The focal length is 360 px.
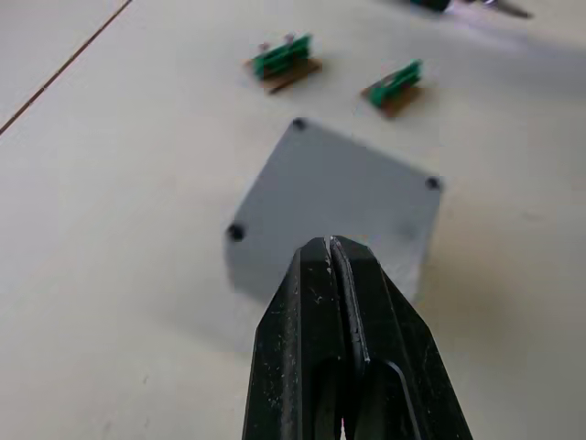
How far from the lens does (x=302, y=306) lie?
2.56 inches

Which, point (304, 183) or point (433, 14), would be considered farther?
point (433, 14)

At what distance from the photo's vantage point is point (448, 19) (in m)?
0.32

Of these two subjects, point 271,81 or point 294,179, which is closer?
point 294,179

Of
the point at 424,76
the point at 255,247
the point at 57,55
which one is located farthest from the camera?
the point at 424,76

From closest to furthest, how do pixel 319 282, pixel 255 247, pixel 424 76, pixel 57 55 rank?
pixel 319 282, pixel 255 247, pixel 57 55, pixel 424 76

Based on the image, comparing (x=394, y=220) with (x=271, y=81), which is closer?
(x=394, y=220)

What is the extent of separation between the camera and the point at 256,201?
0.15 meters

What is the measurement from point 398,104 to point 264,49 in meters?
0.11

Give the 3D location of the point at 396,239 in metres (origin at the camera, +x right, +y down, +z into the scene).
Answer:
(0.042, 0.009, 0.147)

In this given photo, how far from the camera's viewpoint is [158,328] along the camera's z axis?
6.58 inches

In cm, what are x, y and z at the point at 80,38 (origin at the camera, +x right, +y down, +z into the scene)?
(-14.6, -12.3, 24.3)

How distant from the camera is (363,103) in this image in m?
0.26

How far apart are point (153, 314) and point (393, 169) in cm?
13.0

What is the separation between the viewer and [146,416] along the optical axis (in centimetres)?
15.1

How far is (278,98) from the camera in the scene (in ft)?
0.81

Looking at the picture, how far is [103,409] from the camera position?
5.91 inches

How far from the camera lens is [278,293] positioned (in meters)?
0.07

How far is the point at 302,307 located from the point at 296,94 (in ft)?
0.70

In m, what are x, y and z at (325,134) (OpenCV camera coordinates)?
(0.015, -0.039, 0.166)

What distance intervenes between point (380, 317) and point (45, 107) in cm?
23.8

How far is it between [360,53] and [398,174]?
6.40 inches
